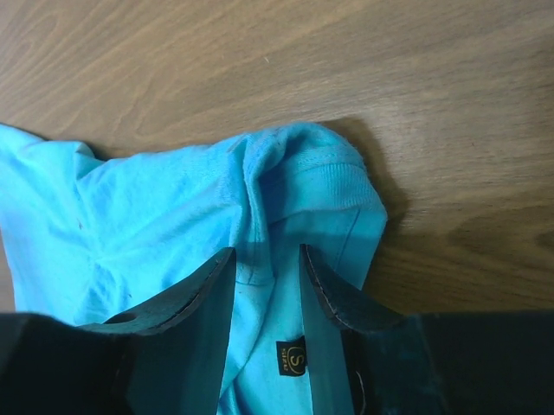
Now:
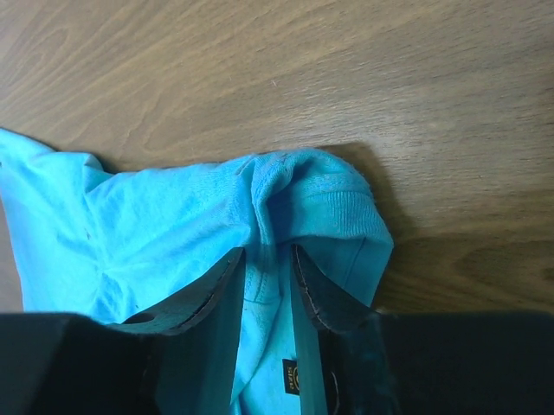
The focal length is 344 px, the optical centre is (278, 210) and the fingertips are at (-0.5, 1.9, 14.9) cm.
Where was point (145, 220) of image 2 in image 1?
[138, 206]
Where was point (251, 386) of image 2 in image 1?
[246, 372]
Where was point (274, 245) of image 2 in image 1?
[267, 223]
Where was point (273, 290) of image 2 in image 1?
[267, 270]
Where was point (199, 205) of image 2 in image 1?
[191, 187]
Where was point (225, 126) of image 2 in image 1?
[217, 107]
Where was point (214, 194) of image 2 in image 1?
[206, 175]
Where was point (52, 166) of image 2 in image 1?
[42, 156]
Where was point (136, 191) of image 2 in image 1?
[128, 176]
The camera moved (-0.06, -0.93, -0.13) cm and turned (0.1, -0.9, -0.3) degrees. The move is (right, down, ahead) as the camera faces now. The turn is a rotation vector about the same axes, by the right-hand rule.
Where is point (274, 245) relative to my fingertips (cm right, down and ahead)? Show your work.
Same point in image 1: (267, 223)
Lens distortion: small
Without the rotation = (267, 223) rotated by (-0.1, 0.9, 0.3) degrees = (272, 224)
Parallax in y = 224 - 245 = -21 px
Pixels from centre = 224 - 210 = 14 px
Depth = (focal length × move down - pixels from centre × move ahead) / parallax = (344 × (-0.93) - 14 × (-0.13)) / (-21) = (-319.92 - (-1.82)) / (-21) = -318.1 / (-21) = 15.1 cm
Right of the camera = (x - centre x) × depth / focal length = (274 - 278) × 15.1 / 344 = -0.2 cm
Down from the camera = (y - centre y) × depth / focal length = (245 - 210) × 15.1 / 344 = 1.5 cm
Offset = (right, down, depth) - fingertips = (-0.2, 1.5, 15.1) - (-0.5, 1.9, 14.9) = (0.3, -0.4, 0.2) cm
Between the fingers? yes
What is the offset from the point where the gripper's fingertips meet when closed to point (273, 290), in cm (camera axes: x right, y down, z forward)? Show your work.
Same point in image 1: (267, 270)
Lens distortion: small
Without the rotation = (267, 270) rotated by (-0.1, 0.9, 0.3) degrees = (272, 271)
Parallax in y = 271 - 290 = -19 px
Pixels from centre = 271 - 210 = 61 px
Depth = (focal length × move down - pixels from centre × move ahead) / parallax = (344 × (-0.93) - 61 × (-0.13)) / (-19) = (-319.92 - (-7.93)) / (-19) = -311.99 / (-19) = 16.4 cm
Right of the camera = (x - centre x) × depth / focal length = (273 - 278) × 16.4 / 344 = -0.2 cm
Down from the camera = (y - centre y) × depth / focal length = (290 - 210) × 16.4 / 344 = 3.8 cm
Offset = (right, down, depth) - fingertips = (-0.2, 3.8, 16.4) - (-0.5, 1.9, 14.9) = (0.3, 1.9, 1.5) cm
Between the fingers? no
